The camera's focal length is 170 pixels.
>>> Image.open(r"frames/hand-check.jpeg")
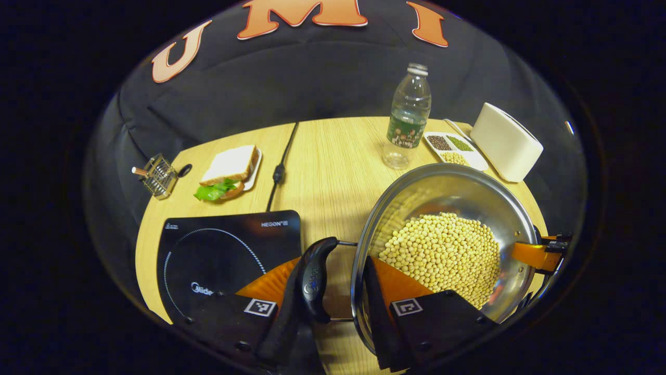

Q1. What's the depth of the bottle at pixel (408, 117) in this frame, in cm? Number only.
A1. 21.3

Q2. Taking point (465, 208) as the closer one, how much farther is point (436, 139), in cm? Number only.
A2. 15.7

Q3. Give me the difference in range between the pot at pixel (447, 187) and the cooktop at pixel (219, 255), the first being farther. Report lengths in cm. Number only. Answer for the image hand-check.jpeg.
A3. 3.3

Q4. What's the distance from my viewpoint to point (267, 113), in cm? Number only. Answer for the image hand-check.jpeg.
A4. 43.3

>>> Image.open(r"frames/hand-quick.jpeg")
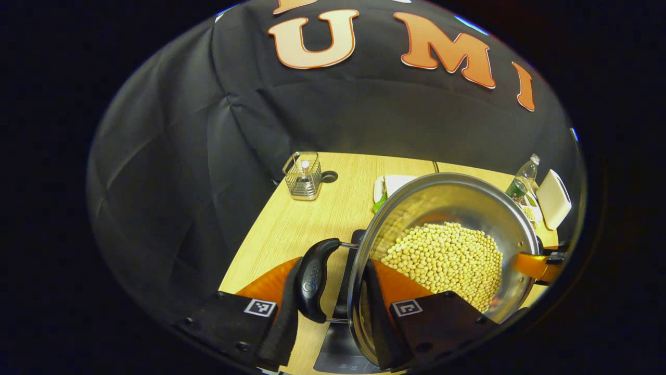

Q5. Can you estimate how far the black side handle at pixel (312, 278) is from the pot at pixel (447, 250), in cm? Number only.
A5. 18.1

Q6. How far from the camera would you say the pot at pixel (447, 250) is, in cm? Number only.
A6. 16.6

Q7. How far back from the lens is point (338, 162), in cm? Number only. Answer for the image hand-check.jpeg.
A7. 31.2

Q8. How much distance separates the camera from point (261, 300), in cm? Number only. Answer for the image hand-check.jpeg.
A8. 6.7

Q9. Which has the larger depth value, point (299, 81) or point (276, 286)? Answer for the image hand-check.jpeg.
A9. point (299, 81)

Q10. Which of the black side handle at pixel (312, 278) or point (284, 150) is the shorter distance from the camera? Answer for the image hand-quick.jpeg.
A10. black side handle at pixel (312, 278)

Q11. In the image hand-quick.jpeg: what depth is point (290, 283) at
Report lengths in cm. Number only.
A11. 9.6

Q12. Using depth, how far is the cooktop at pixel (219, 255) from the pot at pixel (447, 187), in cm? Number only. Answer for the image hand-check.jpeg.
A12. 30.8

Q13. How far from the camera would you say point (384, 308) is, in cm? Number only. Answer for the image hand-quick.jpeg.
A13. 6.4

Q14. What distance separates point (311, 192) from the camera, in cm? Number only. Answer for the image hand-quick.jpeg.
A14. 41.5

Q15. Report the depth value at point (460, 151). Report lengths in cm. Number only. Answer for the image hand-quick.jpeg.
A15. 47.8

